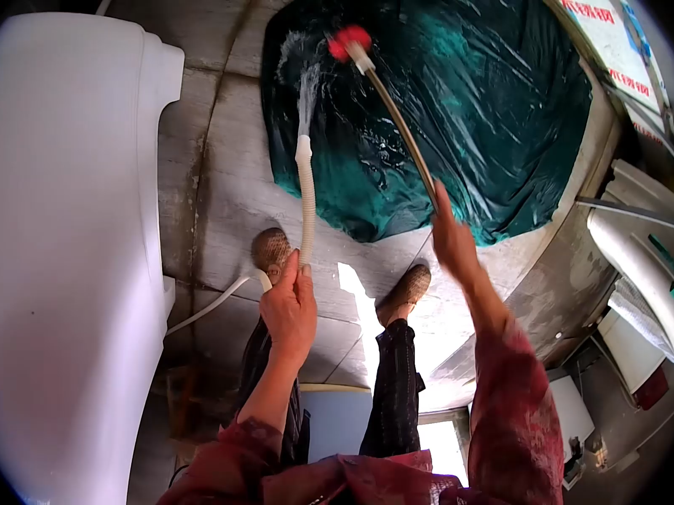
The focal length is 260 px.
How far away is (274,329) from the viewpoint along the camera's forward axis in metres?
0.298

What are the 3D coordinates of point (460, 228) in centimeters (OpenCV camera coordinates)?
(19.4, -3.7, 37.3)

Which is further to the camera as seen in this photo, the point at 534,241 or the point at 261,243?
the point at 534,241

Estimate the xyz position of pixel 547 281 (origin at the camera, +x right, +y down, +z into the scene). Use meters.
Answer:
(0.883, 0.124, 0.816)

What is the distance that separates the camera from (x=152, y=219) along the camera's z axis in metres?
0.409

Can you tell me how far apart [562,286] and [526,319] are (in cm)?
24.3

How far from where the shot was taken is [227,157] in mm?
503

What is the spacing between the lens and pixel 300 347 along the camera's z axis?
286mm

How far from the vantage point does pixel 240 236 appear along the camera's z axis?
611 mm

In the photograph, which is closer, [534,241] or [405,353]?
[405,353]

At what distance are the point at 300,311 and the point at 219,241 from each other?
42.7cm

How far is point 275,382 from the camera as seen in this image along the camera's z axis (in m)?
0.275

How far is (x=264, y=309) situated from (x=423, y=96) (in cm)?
49.4

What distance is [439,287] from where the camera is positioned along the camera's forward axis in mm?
765

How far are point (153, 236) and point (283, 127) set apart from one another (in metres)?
0.345

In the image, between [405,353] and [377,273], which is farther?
[377,273]

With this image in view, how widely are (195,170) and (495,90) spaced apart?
722mm

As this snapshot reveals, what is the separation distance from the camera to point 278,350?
0.287 m

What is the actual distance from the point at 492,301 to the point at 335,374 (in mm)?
869

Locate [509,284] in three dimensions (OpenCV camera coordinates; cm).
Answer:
(63.5, 12.1, 79.7)

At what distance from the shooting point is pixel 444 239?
375 mm
